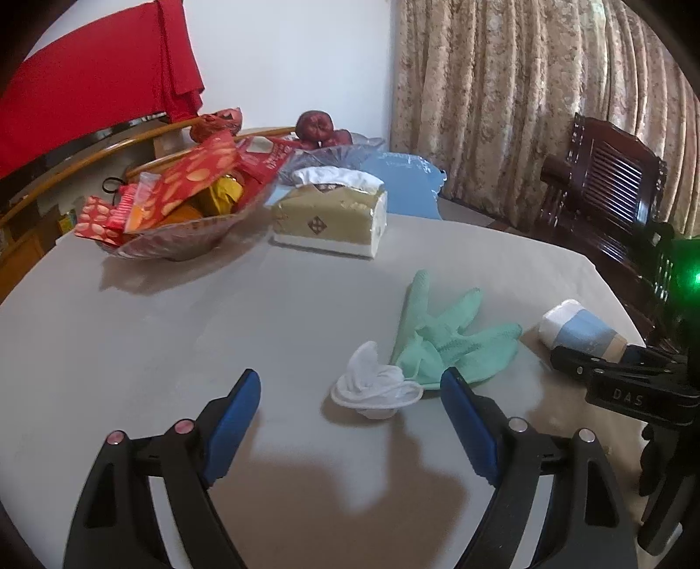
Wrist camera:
Tell me the distance from the camera to point <265, 249>. Reply in plain English.
I'd say 0.298m.
Tell me the distance from the camera to the crumpled white wrapper at <374, 388>. Reply in plain English.
I'd say 0.126m.
Tell me the distance from the camera to point <150, 413>. Reply in plain English.
I'd say 0.136m.
Tell me the distance from the camera to the green glove at <446, 337>. Reply in plain English.
I'd say 0.177m.
